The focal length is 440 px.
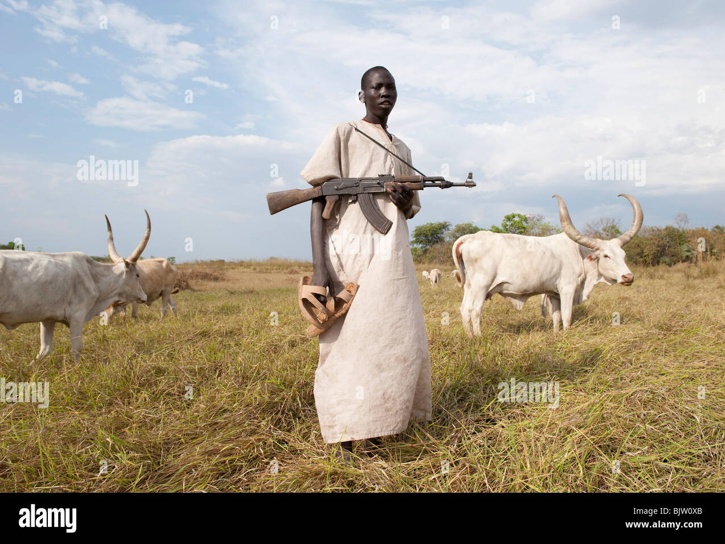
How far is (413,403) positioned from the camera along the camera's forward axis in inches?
108

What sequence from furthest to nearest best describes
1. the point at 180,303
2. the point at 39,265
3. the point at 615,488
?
the point at 180,303 > the point at 39,265 > the point at 615,488

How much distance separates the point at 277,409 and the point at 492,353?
2265mm

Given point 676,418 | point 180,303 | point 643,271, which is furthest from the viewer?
point 643,271

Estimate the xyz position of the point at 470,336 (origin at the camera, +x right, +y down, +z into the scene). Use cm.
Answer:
(133, 79, 541)

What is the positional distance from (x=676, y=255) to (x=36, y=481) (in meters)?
20.8

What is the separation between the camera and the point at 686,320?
598 cm

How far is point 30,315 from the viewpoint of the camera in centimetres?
490

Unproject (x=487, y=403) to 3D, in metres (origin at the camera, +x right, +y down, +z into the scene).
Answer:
(0.96, 1.00, 3.37)

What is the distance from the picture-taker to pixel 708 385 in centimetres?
353

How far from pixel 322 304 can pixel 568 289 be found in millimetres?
4889

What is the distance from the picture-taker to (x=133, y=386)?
12.4 ft

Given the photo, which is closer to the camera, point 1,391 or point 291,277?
point 1,391

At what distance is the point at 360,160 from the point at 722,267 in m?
16.0

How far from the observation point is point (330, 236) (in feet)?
8.90

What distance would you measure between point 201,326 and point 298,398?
128 inches

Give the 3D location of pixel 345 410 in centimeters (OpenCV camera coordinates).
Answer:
(-9, 78, 248)

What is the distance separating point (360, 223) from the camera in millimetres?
2654

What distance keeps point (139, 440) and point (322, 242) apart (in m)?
1.76

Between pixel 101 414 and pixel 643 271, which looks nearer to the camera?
pixel 101 414

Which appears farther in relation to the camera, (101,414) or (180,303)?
(180,303)

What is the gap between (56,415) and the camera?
333 cm

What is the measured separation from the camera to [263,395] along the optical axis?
11.2 feet
